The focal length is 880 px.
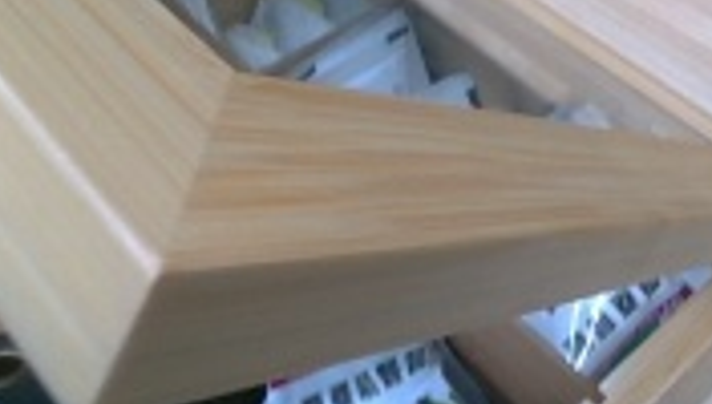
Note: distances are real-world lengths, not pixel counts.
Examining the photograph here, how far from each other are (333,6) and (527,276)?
0.777 feet

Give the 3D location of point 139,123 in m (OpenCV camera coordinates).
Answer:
(-0.017, -0.007, 0.073)

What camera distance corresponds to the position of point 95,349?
2.45 inches

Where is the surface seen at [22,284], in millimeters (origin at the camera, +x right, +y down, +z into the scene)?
(-24, 6, 68)

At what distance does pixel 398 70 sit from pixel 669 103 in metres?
0.090

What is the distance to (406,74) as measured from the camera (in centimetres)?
29.7

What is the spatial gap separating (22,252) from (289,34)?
0.840 feet

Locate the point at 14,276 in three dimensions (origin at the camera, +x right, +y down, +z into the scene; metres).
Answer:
(-0.025, 0.005, 0.069)

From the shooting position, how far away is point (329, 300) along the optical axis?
2.93 inches

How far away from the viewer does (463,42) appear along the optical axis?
0.952ft

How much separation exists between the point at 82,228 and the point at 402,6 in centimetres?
23.9

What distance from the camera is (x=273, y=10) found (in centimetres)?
32.5

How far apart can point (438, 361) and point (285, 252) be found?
6.94 inches

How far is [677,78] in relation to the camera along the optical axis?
0.370m

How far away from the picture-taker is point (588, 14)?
0.397m

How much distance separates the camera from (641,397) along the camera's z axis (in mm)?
204

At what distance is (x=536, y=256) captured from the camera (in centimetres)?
9.8
